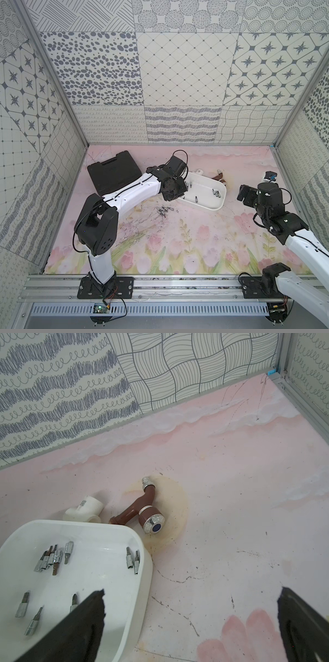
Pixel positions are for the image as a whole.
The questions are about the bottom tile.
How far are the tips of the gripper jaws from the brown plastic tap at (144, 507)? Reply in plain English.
Straight-line range from the fingertips to the brown plastic tap at (144, 507): 9.0 in.
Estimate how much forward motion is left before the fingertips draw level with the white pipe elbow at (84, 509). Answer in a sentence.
The axial distance from the jaws to the white pipe elbow at (84, 509) is 8.6 in.
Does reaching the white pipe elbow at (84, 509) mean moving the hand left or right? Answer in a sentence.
Horizontally, the white pipe elbow at (84, 509) is offset from the gripper to the left.
